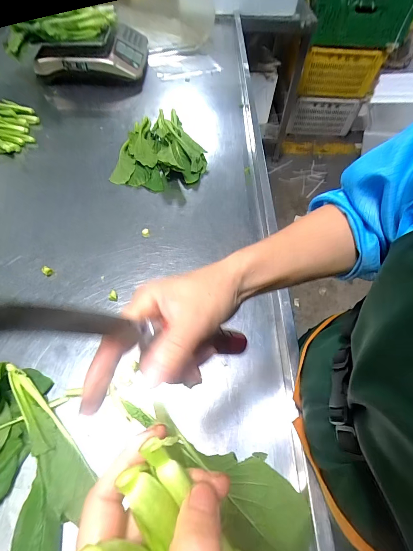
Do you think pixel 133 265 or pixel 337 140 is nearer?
pixel 133 265

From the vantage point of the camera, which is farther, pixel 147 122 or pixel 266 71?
pixel 266 71

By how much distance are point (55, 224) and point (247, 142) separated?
0.599 m

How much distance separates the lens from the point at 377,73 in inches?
86.74

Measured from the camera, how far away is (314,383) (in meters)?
0.363

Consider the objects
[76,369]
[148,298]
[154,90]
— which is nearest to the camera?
[148,298]

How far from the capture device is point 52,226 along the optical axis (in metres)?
0.652

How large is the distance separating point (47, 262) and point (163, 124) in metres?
0.532

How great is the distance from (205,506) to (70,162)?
35.27 inches

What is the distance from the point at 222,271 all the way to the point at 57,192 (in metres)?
0.680

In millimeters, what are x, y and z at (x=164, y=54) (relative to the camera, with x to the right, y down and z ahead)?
(-179, -942, 1228)

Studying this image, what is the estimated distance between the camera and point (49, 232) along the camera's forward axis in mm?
643

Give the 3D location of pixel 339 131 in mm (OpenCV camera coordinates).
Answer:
(1136, -1231, 2467)

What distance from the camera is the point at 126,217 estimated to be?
0.662 m

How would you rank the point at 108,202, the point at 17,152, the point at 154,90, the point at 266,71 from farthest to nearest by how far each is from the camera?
the point at 266,71
the point at 154,90
the point at 17,152
the point at 108,202

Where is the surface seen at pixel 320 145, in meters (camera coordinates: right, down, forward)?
(0.974, -1.107, 2.457)

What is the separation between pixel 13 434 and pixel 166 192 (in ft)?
1.819

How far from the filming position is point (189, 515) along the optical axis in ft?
0.406

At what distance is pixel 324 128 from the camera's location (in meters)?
2.410

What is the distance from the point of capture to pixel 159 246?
61.1cm

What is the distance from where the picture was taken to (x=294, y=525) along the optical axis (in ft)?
1.127

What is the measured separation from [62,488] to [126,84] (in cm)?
117.2
